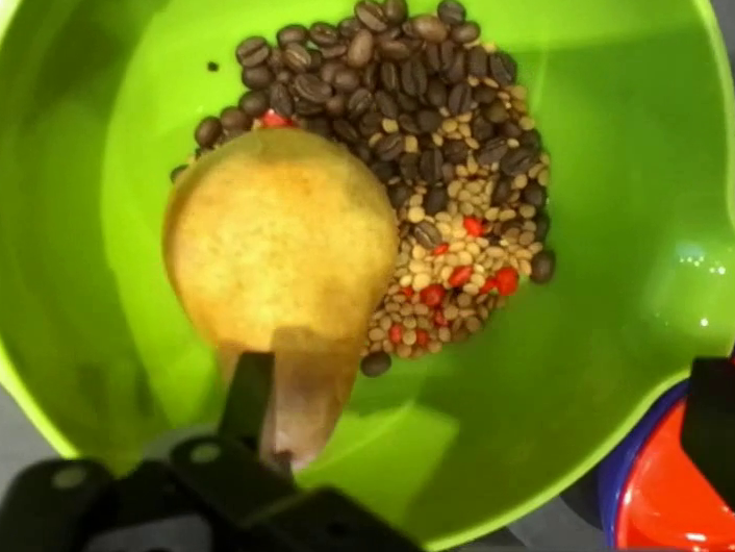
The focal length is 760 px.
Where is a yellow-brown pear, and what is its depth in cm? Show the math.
Pixel: (280, 234)
Endpoints: (228, 143), (354, 380)
Span in pixels = √((354 − 228)² + (380 − 143)²) = 268 px
True span ≈ 7.1 cm
Distance = focal length × true span / span in pixels = 760 × 7.1 / 268 = 20.1 cm
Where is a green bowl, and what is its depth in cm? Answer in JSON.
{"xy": [483, 425], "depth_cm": 23.2}
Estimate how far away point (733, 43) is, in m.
0.278
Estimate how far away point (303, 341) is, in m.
0.187
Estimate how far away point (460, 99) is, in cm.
24.2
